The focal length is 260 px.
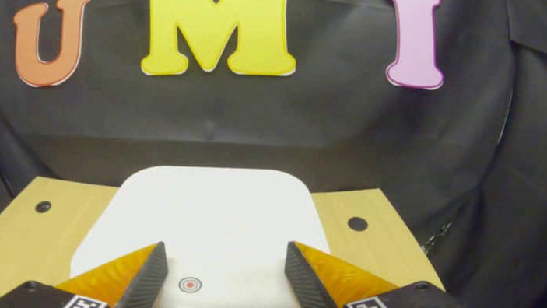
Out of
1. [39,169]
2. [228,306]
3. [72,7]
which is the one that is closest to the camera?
[228,306]

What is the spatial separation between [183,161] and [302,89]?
0.348 metres

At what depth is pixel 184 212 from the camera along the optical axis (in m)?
0.199

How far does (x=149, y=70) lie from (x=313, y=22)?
1.241ft

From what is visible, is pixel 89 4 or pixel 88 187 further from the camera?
pixel 88 187

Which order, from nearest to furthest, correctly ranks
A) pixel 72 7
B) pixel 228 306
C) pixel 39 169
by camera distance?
1. pixel 228 306
2. pixel 72 7
3. pixel 39 169

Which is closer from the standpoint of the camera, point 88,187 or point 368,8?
point 368,8

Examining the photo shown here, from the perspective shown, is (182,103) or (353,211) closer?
(182,103)

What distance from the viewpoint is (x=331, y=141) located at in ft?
1.994

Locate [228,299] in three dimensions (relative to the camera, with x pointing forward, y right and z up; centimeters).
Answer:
(13.3, -2.3, -10.3)

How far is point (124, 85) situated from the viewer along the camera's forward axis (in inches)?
19.70

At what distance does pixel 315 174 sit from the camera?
0.654 metres

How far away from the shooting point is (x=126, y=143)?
575 mm

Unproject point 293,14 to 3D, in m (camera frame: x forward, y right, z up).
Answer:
(0.459, 0.057, 0.326)

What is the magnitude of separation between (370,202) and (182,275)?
61.1 centimetres

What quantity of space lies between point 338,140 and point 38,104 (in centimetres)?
83.3

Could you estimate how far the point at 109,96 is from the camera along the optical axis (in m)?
0.509

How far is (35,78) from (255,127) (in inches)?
25.20

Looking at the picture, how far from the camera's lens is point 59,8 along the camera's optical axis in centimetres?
36.7

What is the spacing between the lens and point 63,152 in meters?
0.568

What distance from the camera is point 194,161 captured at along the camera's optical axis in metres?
0.613

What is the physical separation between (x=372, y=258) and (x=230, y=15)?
642 mm

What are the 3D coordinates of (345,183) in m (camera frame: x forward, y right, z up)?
(0.680, 0.201, -0.090)
